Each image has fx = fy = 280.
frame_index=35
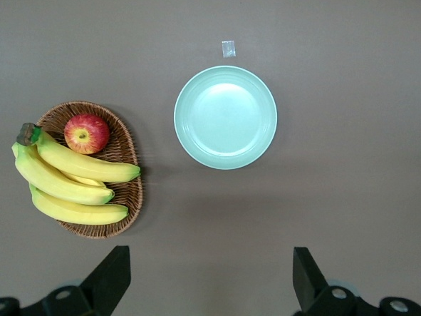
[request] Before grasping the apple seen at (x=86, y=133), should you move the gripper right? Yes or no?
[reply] No
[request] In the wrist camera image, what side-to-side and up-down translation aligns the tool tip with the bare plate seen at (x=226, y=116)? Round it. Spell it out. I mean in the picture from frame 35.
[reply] Right: zero centimetres / up: nine centimetres
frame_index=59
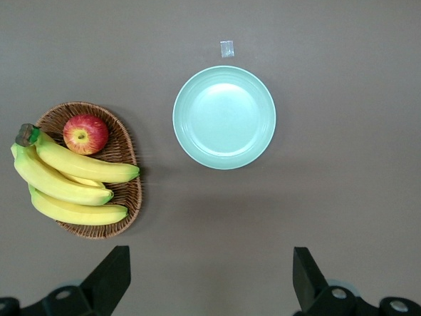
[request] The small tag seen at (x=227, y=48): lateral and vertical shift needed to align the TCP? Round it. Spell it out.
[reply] Right: zero centimetres / up: twenty-two centimetres
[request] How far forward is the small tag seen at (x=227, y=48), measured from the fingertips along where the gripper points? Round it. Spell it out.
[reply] Thirty-nine centimetres
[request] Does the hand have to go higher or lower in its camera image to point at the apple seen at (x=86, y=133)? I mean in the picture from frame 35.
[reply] Up
